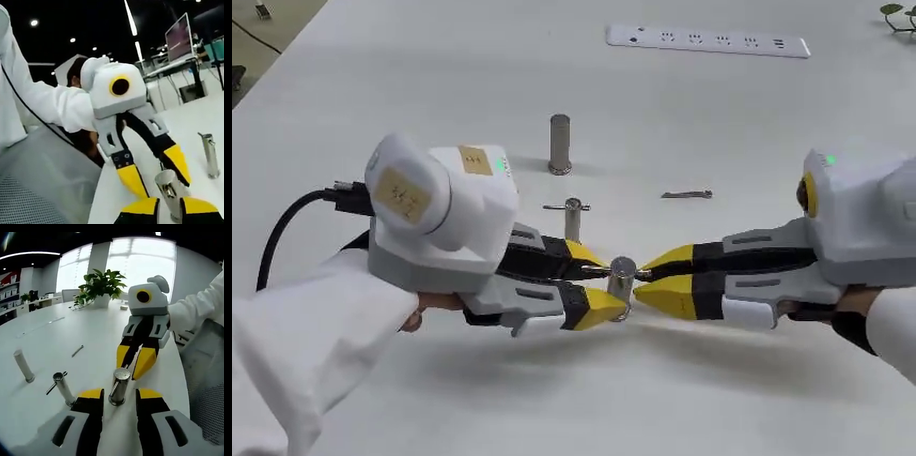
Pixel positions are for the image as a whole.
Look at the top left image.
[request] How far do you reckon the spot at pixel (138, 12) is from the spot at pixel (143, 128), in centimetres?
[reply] About 395.8 cm, straight-line.
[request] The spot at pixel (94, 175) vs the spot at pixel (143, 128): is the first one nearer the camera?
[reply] No.
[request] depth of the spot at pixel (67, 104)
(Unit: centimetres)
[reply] 31.7 cm or so.
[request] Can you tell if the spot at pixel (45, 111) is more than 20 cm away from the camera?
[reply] Yes.
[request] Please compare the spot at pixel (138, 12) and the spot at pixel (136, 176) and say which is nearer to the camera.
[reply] The spot at pixel (136, 176).
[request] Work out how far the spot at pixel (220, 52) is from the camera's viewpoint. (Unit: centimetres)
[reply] Looks like 132.7 cm.
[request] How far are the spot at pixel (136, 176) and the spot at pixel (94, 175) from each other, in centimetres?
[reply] Roughly 19.7 cm in a straight line.
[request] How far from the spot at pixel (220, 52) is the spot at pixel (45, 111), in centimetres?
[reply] I get 189.3 cm.
